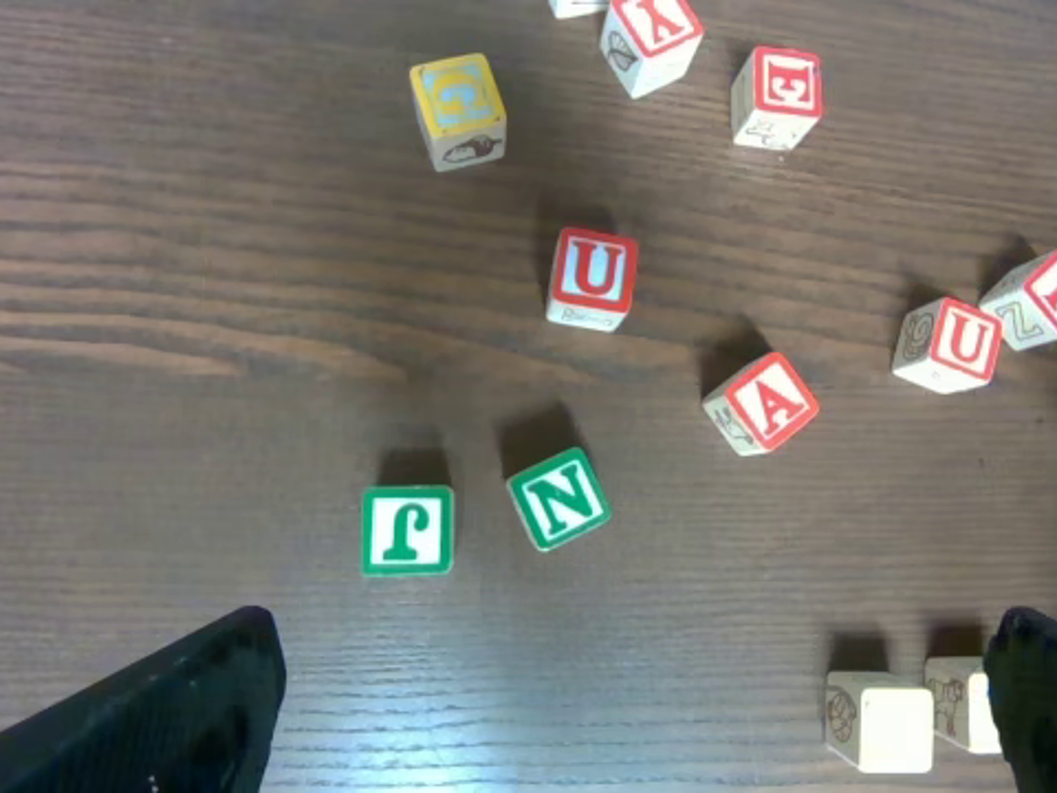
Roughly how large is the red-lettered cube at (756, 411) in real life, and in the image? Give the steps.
True span ≈ 3.7 cm
Opposite edges: (725, 435), (799, 379)
Span in the image = √((799 − 725)² + (435 − 379)²) = 93 px
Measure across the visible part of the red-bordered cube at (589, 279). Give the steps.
True span ≈ 3.0 cm
Opposite edges: (554, 273), (632, 287)
Span in the image = √((632 − 554)² + (287 − 273)²) = 79 px
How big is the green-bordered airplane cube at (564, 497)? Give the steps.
True span ≈ 3.1 cm
Opposite edges: (522, 519), (598, 480)
Span in the image = √((598 − 522)² + (519 − 480)²) = 85 px
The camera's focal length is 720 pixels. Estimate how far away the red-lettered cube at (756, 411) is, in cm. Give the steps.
Distance from the camera = focal length × true span / span in the image = 720 × 3.7 / 93 = 28.6 cm
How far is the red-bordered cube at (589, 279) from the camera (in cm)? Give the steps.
Distance from the camera = focal length × true span / span in the image = 720 × 3.0 / 79 = 27.3 cm
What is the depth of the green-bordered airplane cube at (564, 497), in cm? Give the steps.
Distance from the camera = focal length × true span / span in the image = 720 × 3.1 / 85 = 26.3 cm
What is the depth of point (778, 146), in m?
0.329
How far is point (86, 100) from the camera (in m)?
0.278
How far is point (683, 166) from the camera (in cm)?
32.2
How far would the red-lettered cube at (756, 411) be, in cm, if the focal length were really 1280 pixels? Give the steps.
Distance from the camera = focal length × true span / span in the image = 1280 × 3.7 / 93 = 50.9 cm
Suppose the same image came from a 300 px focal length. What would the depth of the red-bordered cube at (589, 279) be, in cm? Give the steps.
Distance from the camera = focal length × true span / span in the image = 300 × 3.0 / 79 = 11.4 cm
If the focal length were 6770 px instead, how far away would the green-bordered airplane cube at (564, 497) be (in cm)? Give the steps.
Distance from the camera = focal length × true span / span in the image = 6770 × 3.1 / 85 = 246.9 cm
